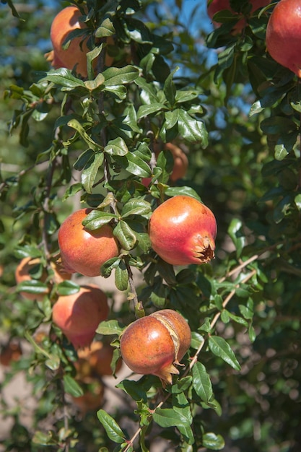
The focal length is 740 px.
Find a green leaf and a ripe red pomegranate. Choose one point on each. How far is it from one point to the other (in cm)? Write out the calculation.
Green leaf: pixel (63, 79), depth: about 85.2 cm
Ripe red pomegranate: pixel (156, 344), depth: about 78.6 cm
Gap across the image: about 31.3 cm
Depth gap = 85.2 - 78.6 = 6.6 cm
Total distance = sqrt(gap across the image^2 + depth gap^2) = sqrt(31.3^2 + 6.6^2) = 32.0 cm
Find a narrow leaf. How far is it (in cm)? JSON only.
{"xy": [202, 382], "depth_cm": 86.3}
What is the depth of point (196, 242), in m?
0.833
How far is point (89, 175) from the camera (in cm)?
84.7
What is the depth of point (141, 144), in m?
0.897
